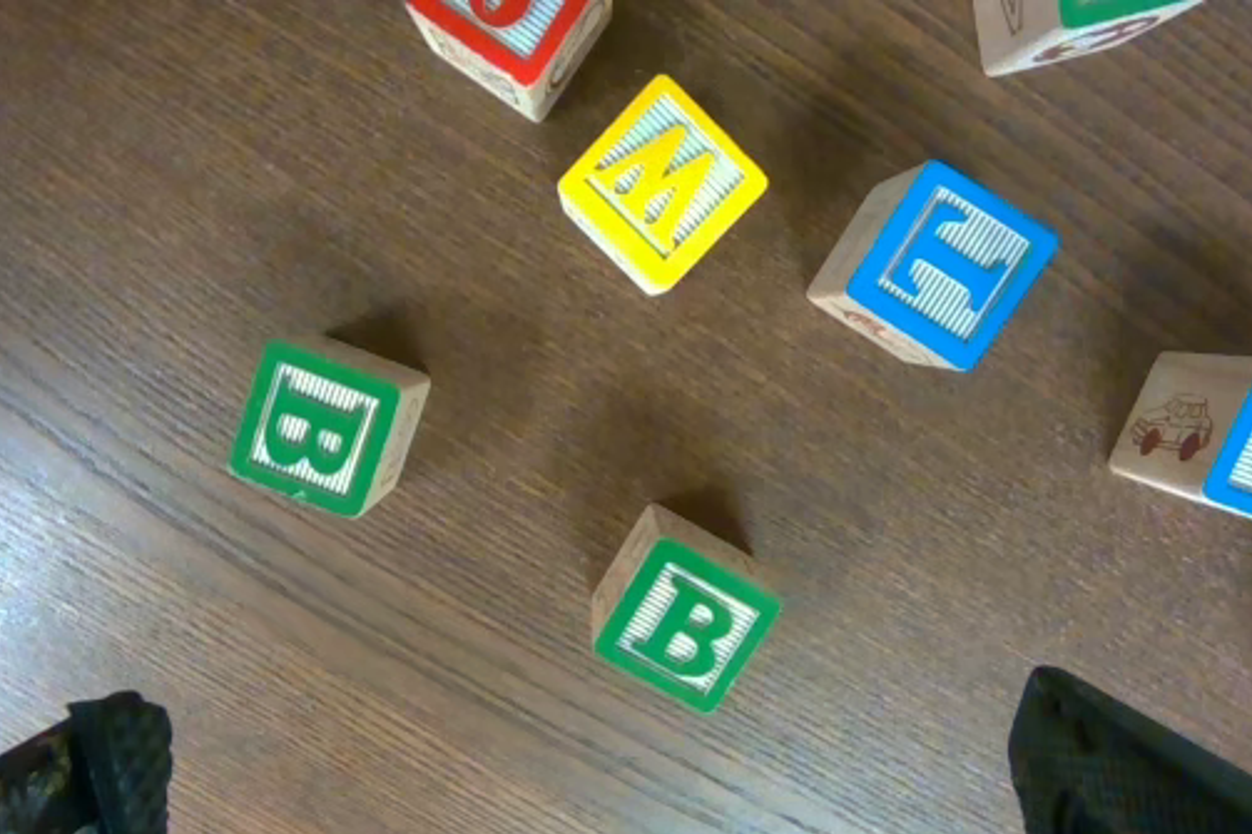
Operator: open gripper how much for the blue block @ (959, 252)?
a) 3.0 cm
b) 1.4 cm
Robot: a)
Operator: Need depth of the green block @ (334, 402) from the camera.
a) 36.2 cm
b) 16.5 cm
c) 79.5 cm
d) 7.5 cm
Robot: b)
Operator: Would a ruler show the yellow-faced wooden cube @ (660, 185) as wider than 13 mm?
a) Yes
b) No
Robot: a)
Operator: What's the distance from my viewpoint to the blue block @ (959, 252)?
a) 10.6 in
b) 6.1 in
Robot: b)
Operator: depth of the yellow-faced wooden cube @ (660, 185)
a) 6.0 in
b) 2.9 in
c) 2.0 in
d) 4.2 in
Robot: a)
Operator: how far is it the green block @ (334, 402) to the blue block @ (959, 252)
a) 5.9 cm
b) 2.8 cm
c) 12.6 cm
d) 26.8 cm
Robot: c)
